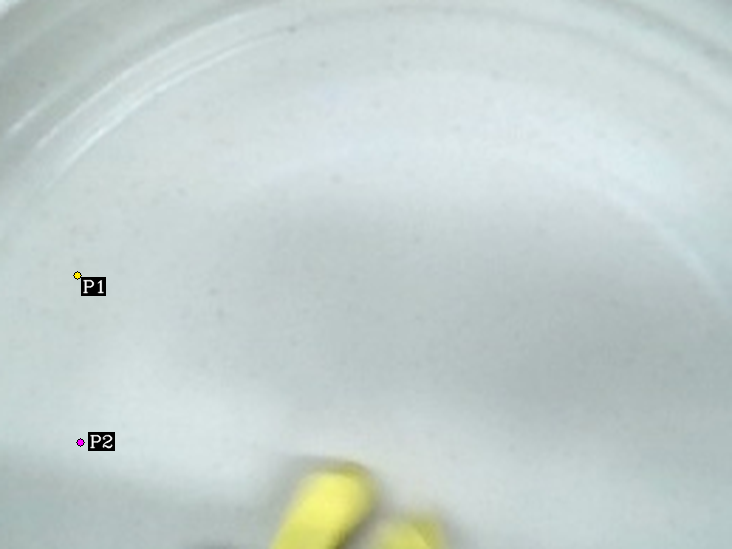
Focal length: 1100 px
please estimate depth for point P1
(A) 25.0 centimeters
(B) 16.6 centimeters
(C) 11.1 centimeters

B

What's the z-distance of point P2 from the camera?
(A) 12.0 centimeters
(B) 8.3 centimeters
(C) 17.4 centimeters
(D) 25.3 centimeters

C

